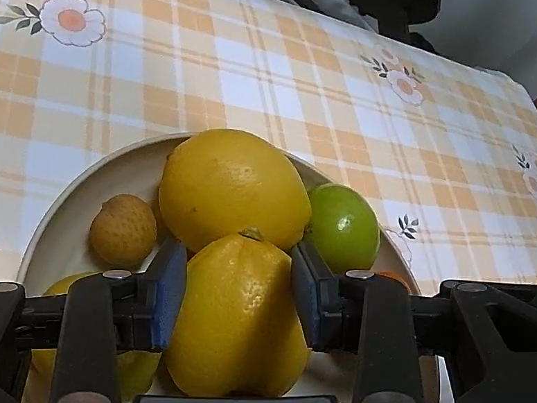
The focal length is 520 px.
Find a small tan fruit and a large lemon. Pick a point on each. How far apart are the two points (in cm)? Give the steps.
Small tan fruit: pixel (125, 228), depth ≈ 18.9 cm
Large lemon: pixel (225, 181), depth ≈ 19.2 cm
Gap in the image plane ≈ 4.1 cm
Depth gap = 19.2 - 18.9 = 0.3 cm
Straight-line distance = √(gap in the image plane² + depth gap²) = √(4.1² + 0.3²) = 4.1 cm
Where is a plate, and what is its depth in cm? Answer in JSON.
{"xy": [59, 250], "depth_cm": 18.0}
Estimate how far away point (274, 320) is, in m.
0.153
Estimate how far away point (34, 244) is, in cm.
16.7
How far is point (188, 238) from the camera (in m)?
0.195
